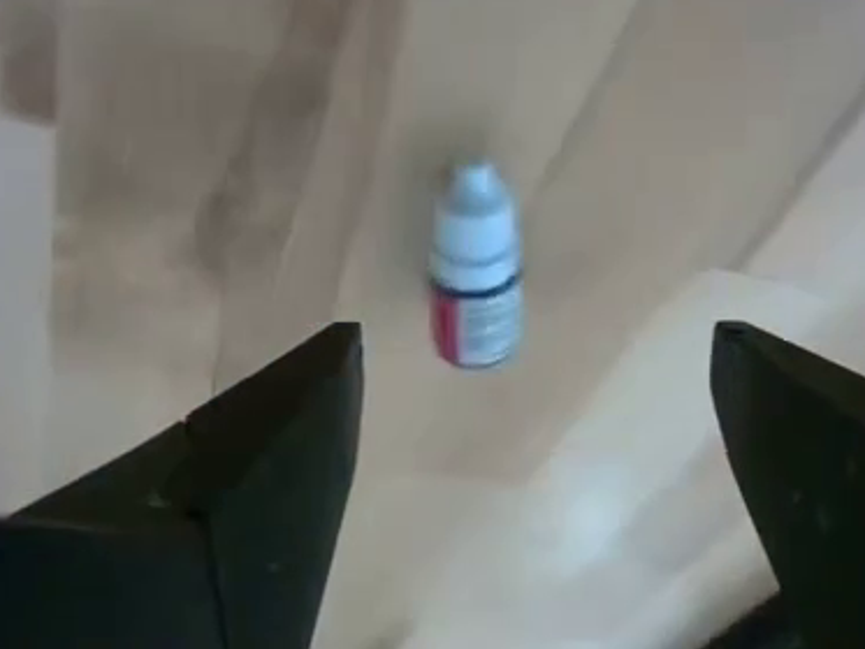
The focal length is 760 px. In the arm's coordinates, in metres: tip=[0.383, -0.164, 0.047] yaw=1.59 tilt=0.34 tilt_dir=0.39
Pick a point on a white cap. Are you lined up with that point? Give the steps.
White cap: at (474, 253)
Going straight down, the gripper lands at: (514, 204)
Gap right in the picture ≈ -0.008 m
Gap up in the picture ≈ -0.008 m
Picture right, in the arm's axes = (cos(yaw), sin(yaw)) = (cos(1.59), sin(1.59)) = (-0.019, 1.000)
Picture up, in the arm's axes = (-sin(yaw), cos(yaw)) = (-1.000, -0.019)
Move = gap right × picture right + gap up × picture up = -0.008 × (-0.019, 1.000) + (-0.008) × (-1.000, -0.019) = (0.008, -0.008) m
New position = tip + move = (0.383, -0.164) + (0.008, -0.008) = (0.391, -0.172) m
Distance to move = √(0.008² + (-0.008)²) = 0.011 m
Lined up (within 0.02 m)? 0.011 < 0.02, so yes
